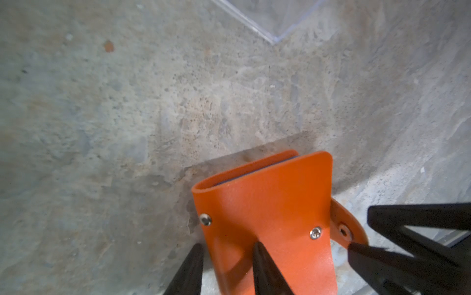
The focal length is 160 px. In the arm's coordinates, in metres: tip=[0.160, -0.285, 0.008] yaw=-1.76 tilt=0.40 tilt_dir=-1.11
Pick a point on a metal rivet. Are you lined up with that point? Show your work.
Metal rivet: pixel (314, 234)
Where the gripper would land: (225, 252)
Gap right in the picture ≈ 0.056 m
Gap up in the picture ≈ 0.004 m
Picture right, in the arm's axes = (cos(yaw), sin(yaw)) = (cos(-1.76), sin(-1.76)) = (-0.188, -0.982)
Picture up, in the arm's axes = (-sin(yaw), cos(yaw)) = (0.982, -0.188)
Move = gap right · picture right + gap up · picture up = 0.056 · (-0.188, -0.982) + 0.004 · (0.982, -0.188) = (-0.007, -0.056) m
New position = tip + move = (0.160, -0.285) + (-0.007, -0.056) = (0.153, -0.341) m
Distance to move = √((-0.007)² + (-0.056)²) = 0.056 m
Lined up (within 0.02 m)? 0.056 ≥ 0.02, so no
